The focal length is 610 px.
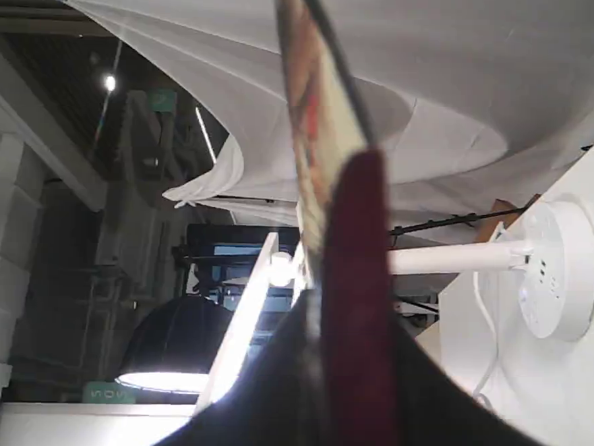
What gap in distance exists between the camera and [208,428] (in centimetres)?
7.0

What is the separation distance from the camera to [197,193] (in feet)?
9.01

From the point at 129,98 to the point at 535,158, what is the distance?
4.58 m

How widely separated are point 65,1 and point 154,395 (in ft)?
10.29

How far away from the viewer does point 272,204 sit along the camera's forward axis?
2930mm

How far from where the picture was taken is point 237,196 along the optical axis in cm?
280.4

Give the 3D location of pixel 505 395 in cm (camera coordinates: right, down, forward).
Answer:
(29.0, 23.8, 84.9)

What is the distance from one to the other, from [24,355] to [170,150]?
2342 millimetres

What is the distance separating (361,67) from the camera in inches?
73.07

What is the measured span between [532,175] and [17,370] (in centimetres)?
381.1

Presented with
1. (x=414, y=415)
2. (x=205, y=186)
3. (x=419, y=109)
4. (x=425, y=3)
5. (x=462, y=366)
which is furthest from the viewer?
(x=205, y=186)

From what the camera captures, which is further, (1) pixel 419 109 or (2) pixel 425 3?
(1) pixel 419 109

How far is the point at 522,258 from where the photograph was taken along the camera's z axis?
67.8 cm

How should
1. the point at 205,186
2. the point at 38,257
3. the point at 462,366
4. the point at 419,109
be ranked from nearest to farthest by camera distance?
the point at 462,366
the point at 419,109
the point at 205,186
the point at 38,257

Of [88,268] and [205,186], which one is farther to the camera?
[88,268]

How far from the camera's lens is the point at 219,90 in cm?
203.2

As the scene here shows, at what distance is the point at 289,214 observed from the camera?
2994 millimetres

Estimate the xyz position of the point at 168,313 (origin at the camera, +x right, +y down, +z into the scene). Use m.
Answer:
(-0.761, 0.536, 3.746)

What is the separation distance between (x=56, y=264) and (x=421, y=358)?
209.82 inches

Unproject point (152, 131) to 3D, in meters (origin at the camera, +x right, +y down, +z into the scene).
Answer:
(-1.439, -0.921, 6.153)

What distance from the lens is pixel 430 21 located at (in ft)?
5.38

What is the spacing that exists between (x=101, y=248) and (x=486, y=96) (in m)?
4.53

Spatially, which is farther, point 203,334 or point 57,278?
point 57,278
